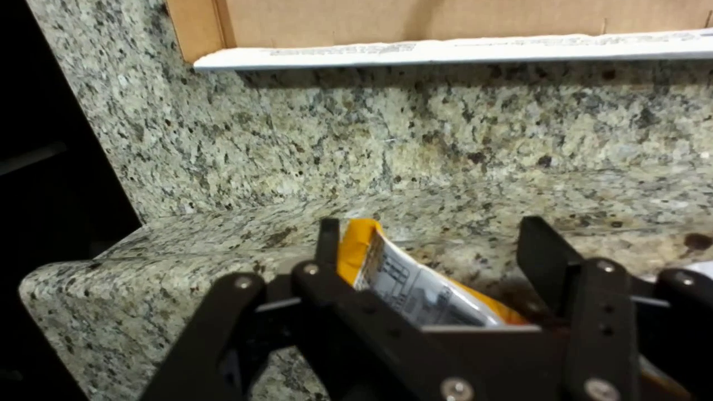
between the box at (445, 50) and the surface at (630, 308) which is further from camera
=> The box at (445, 50).
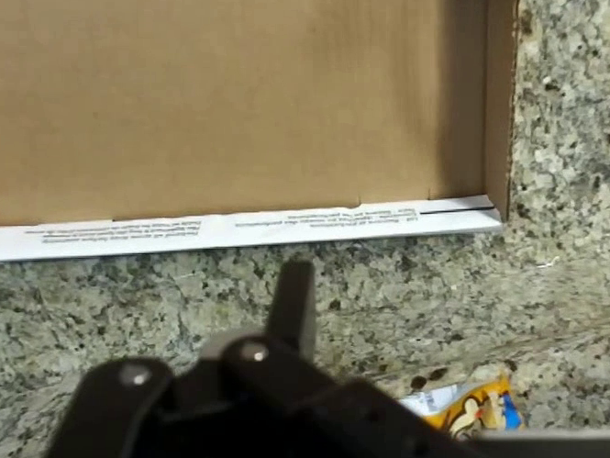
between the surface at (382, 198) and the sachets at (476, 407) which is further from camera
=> The surface at (382, 198).
